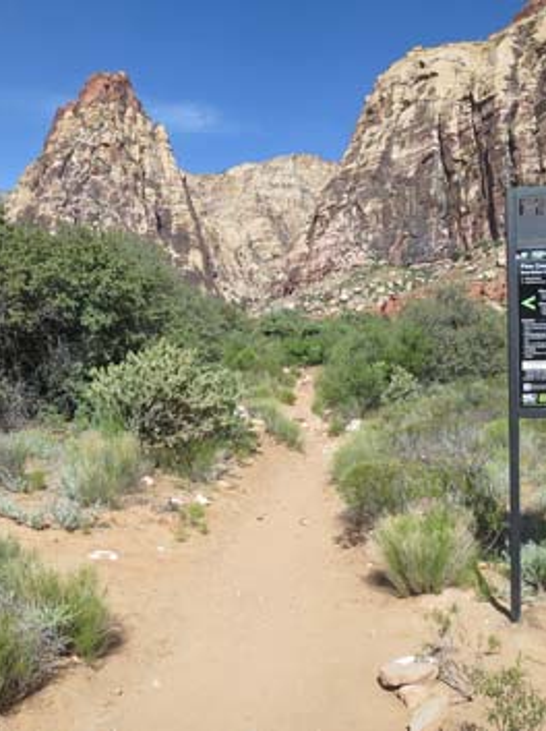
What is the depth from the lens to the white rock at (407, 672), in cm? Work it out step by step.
Edge pixels: (376, 678), (438, 663)
Actual span across the view ≈ 36.8 cm
Apparent span = sqrt((438 - 376)^2 + (678 - 663)^2) = 64 px
Focal length ≈ 610 px
Depth = focal length * actual span / apparent span = 610 * 36.8 / 64 = 350.8 cm
